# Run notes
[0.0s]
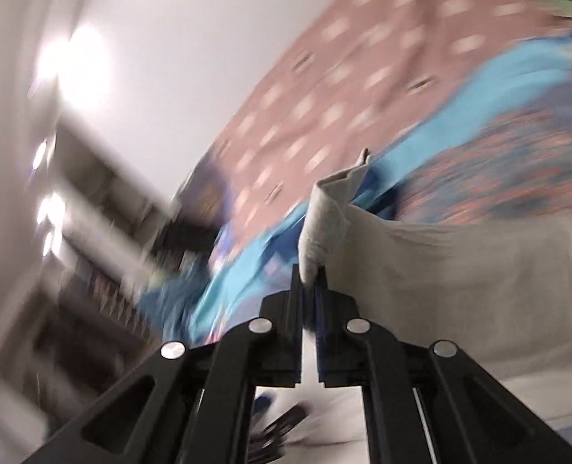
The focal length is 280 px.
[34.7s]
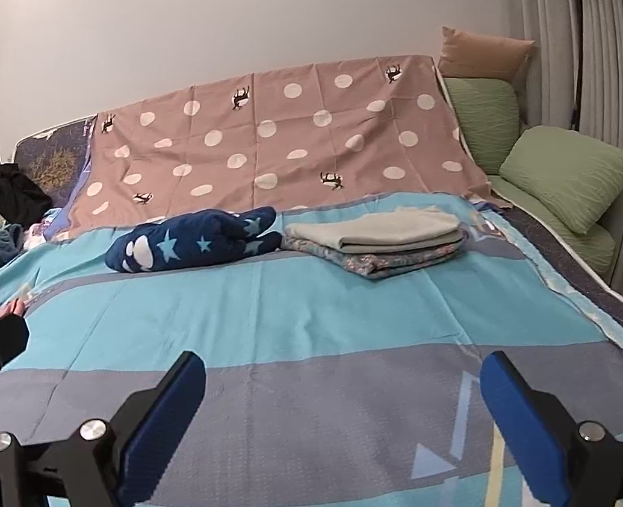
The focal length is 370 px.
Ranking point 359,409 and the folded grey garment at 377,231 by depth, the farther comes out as the folded grey garment at 377,231.
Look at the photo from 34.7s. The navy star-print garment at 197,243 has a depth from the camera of 602 mm.
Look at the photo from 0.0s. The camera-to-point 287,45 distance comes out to 1058 mm.
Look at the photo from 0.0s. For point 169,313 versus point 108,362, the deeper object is point 108,362.
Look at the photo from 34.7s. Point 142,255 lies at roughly 673 mm from the camera.
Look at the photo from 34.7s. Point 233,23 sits 1304 mm from the camera.
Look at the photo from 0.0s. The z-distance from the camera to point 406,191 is 414 mm.
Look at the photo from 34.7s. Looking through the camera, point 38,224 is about 1100 mm away.
